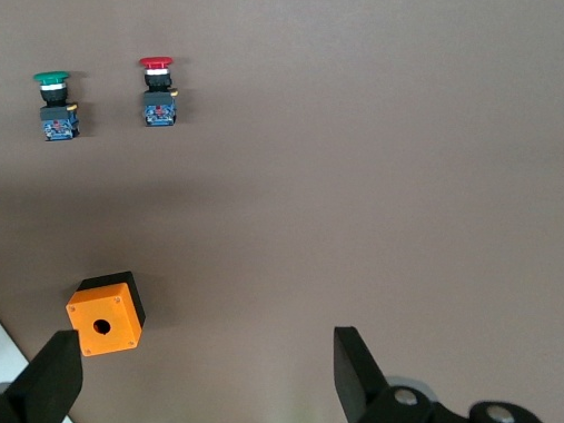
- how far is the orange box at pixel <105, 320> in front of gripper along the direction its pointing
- Approximately 0.359 metres.
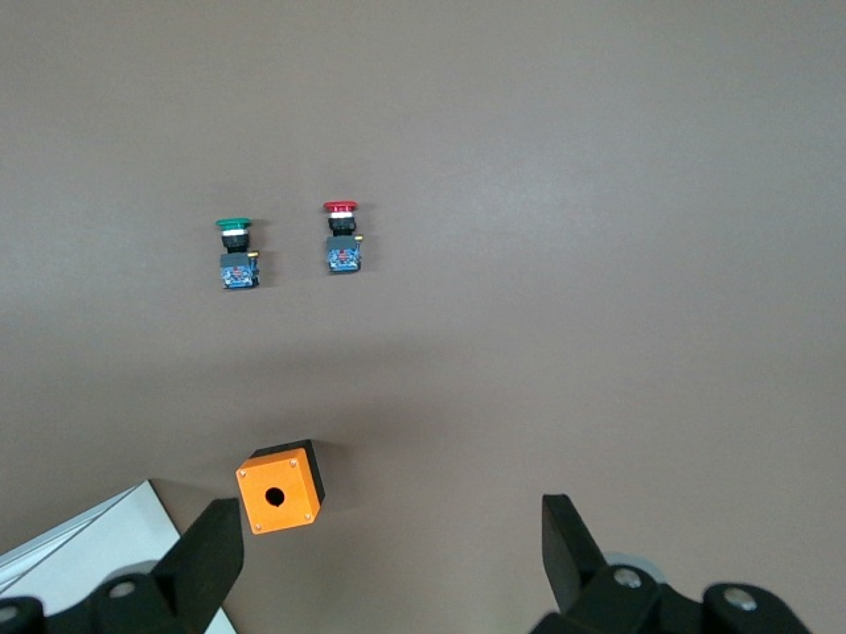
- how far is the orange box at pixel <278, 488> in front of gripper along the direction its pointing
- Approximately 0.386 metres.
